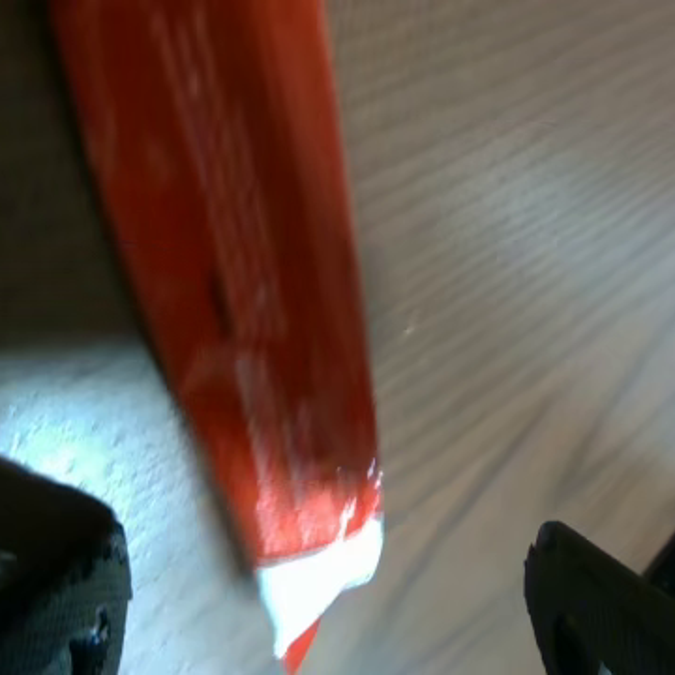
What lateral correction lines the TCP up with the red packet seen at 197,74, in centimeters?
Left 1.4 centimetres.
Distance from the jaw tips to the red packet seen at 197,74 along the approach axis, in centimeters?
0.7 centimetres.
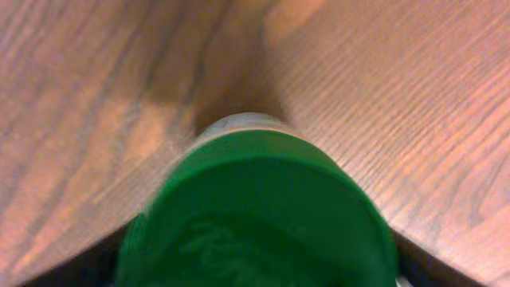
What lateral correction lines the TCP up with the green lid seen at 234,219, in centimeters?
Left 0.4 centimetres.
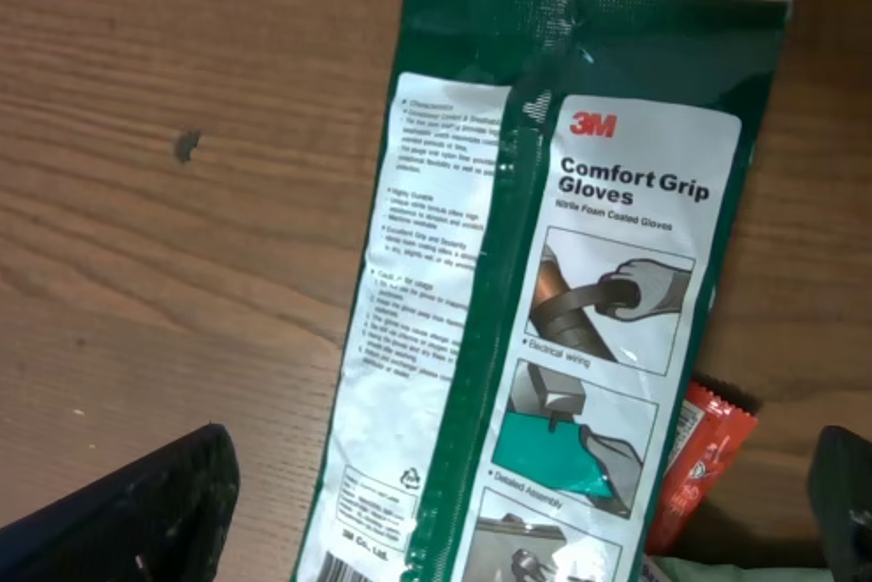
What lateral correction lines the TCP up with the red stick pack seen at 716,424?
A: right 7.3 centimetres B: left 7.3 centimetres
A: right 7.3 centimetres
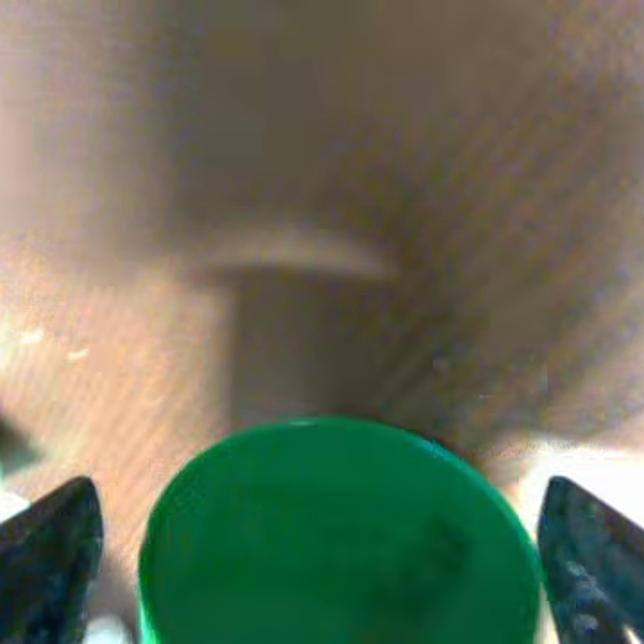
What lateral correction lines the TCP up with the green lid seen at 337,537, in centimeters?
Right 0.4 centimetres.
